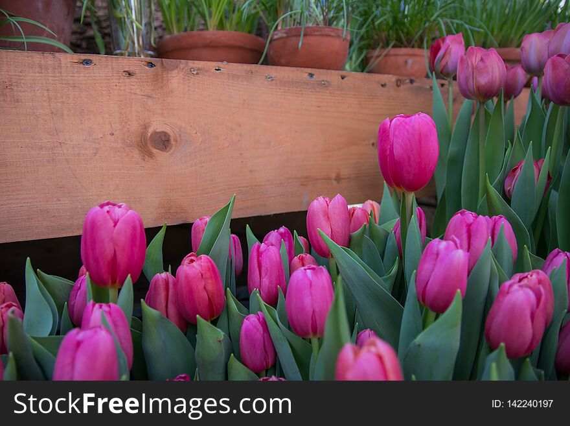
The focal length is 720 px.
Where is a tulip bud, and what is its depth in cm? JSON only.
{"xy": [520, 313], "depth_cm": 51.8}
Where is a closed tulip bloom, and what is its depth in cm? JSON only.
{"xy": [113, 244], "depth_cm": 54.3}
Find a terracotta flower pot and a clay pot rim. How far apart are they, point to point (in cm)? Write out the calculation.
Terracotta flower pot: pixel (213, 47), depth: about 110.1 cm
Clay pot rim: pixel (211, 40), depth: about 109.6 cm
Difference across the image: about 0.9 cm
Depth difference = 110.1 - 109.6 = 0.5 cm
Distance = sqrt(difference across the image^2 + depth difference^2) = sqrt(0.9^2 + 0.5^2) = 1.0 cm
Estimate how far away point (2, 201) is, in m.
0.862
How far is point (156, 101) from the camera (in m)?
0.950
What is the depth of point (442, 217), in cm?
92.1
